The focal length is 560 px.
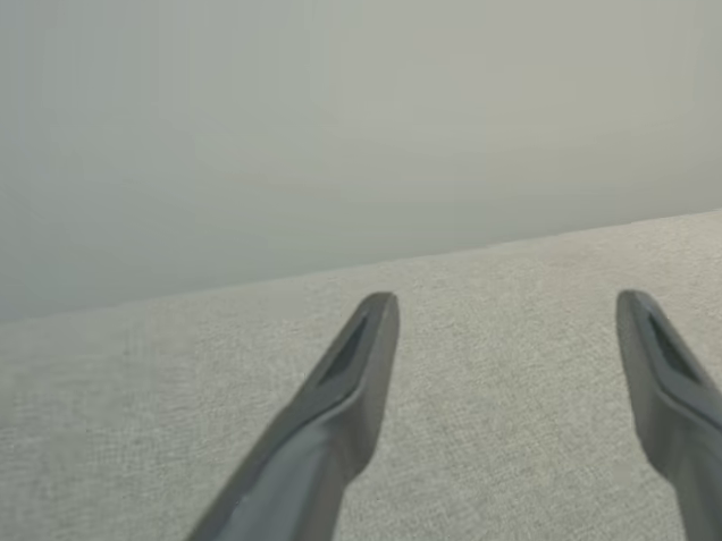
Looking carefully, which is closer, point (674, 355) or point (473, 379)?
point (674, 355)

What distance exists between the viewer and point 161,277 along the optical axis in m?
0.637

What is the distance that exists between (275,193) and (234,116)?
3.39 inches

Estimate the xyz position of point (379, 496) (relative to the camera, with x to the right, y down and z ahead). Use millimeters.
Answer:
(8, 93, 231)

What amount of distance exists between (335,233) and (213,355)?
33.2 cm

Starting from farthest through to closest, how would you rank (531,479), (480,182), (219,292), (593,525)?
(480,182) → (219,292) → (531,479) → (593,525)

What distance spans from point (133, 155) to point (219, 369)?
32.8 cm

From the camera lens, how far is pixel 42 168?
1.850 feet

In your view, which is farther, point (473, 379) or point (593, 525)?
point (473, 379)

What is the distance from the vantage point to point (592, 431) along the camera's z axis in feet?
0.815

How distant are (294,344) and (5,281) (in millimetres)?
417

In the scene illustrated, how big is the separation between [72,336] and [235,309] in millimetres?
89

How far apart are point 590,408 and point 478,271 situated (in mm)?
161

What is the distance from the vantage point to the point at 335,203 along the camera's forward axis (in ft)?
2.046

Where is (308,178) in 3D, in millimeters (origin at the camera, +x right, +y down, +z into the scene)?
(-53, -97, 604)

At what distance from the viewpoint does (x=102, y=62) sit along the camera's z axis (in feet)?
1.719

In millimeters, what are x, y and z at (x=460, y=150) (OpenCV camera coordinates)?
(110, -136, 612)

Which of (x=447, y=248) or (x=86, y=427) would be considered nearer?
(x=86, y=427)

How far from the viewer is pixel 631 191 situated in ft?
2.212

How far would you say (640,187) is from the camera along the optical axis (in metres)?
0.675

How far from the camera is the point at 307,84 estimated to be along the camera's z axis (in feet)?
1.820

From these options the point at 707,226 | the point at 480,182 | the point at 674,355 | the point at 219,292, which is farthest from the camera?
the point at 480,182

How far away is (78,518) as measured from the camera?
23.8 cm
